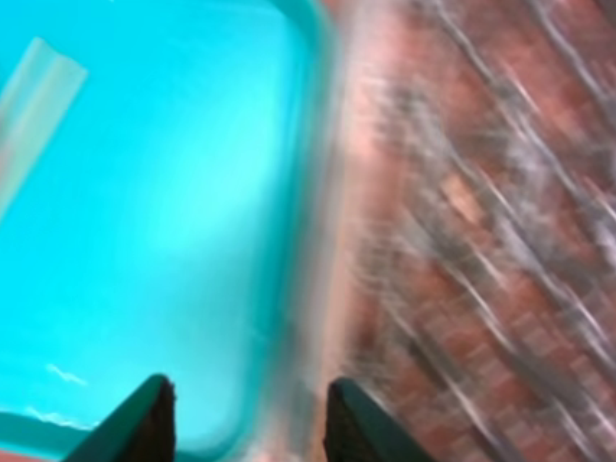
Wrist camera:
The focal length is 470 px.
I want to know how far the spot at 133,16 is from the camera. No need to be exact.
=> Around 10 in.
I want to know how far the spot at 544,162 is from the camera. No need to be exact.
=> Around 11 in.
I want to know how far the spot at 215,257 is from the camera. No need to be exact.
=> Around 11 in.
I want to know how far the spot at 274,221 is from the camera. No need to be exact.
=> Around 11 in.
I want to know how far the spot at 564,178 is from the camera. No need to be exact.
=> Around 11 in.
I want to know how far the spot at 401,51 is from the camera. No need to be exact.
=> Around 10 in.
